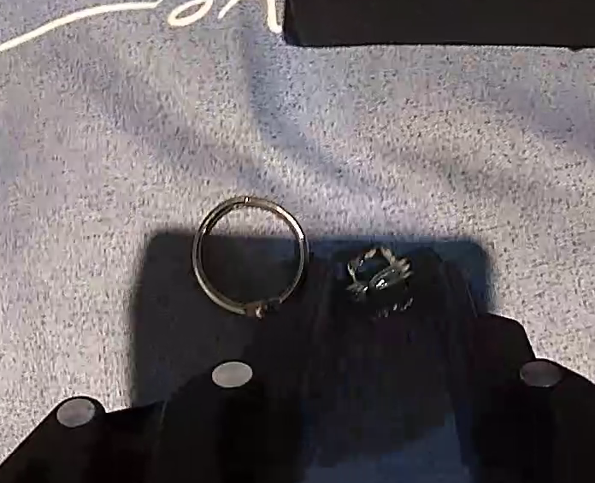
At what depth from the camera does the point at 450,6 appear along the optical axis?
115 millimetres

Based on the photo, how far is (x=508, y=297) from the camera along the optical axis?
0.392 ft

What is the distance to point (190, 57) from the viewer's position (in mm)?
137

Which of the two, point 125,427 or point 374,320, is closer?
point 125,427

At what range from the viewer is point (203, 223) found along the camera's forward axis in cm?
13.0

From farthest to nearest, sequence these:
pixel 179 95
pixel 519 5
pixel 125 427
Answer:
pixel 179 95
pixel 519 5
pixel 125 427

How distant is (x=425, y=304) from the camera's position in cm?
12.3

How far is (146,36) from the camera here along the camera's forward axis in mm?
139

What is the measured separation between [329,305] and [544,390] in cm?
4.6

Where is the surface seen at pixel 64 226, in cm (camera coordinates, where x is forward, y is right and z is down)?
(13.3, -6.3, -0.2)

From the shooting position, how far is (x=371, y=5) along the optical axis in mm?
118

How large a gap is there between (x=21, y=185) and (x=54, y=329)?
4.1 centimetres

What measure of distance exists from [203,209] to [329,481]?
7.3 centimetres

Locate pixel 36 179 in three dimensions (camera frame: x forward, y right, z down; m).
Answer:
(0.136, -0.075, -0.014)

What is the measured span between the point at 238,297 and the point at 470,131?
0.072m

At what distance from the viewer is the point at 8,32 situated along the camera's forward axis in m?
0.144

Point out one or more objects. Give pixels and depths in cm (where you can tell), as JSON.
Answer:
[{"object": "plain silver hoop ring", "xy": [250, 258]}, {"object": "black jewelry box", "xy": [562, 2], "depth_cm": 10.8}, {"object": "small silver ring", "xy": [378, 279]}]

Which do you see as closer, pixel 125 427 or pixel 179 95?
pixel 125 427
